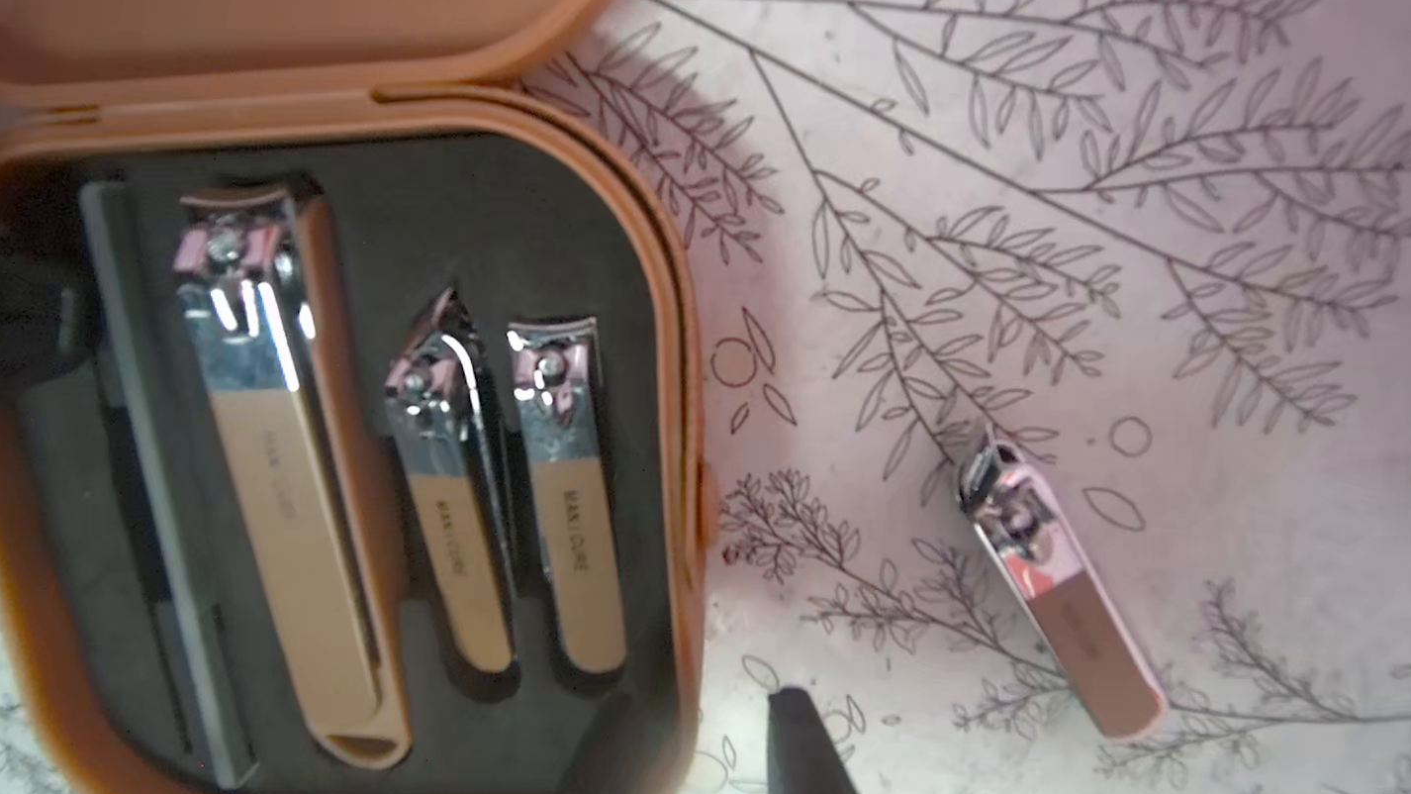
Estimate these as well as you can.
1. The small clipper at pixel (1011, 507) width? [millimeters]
11 millimeters
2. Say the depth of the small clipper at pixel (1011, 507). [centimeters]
9.7 centimeters
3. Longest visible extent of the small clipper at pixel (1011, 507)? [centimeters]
5.4 centimeters
